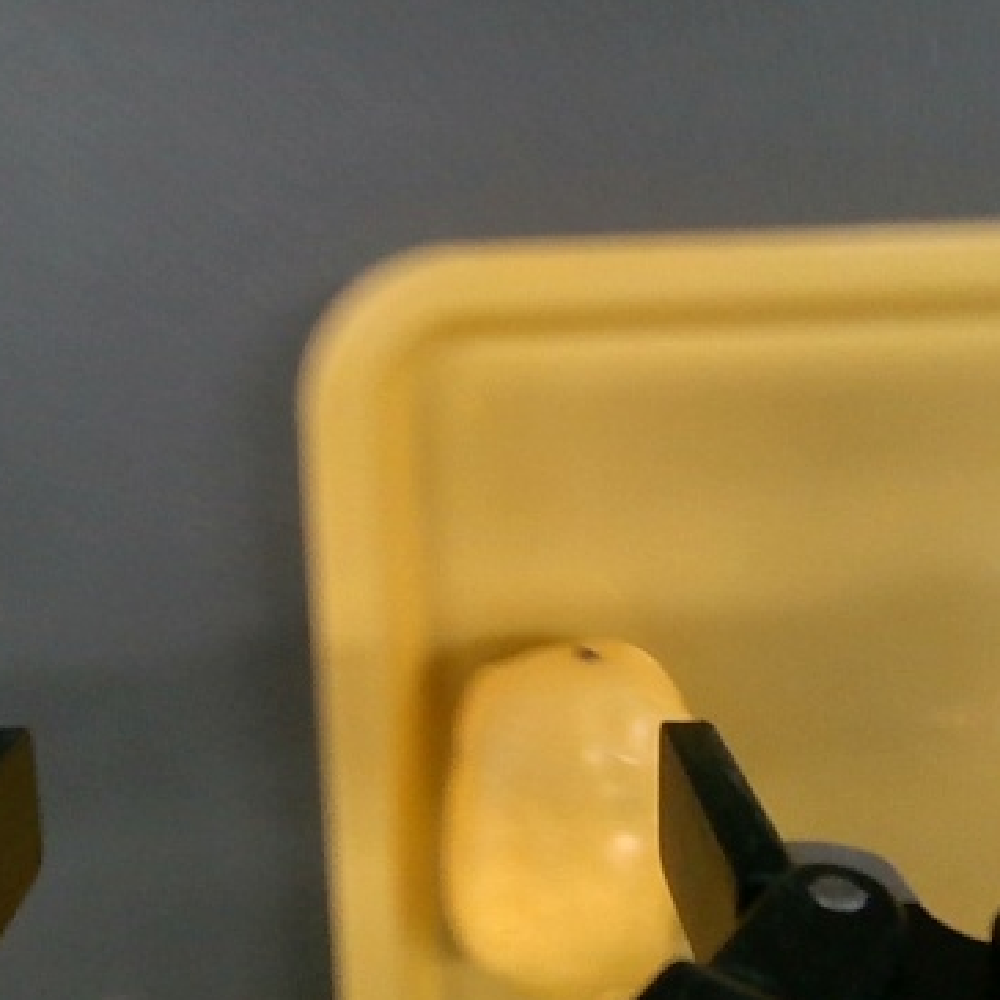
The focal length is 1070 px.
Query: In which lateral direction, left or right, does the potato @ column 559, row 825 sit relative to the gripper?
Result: Right for the potato @ column 559, row 825.
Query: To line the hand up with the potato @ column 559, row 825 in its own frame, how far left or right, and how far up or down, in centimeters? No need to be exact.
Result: Go 4 cm right and 4 cm down.
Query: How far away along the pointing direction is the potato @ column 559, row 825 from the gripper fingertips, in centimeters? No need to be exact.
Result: 7 cm more.
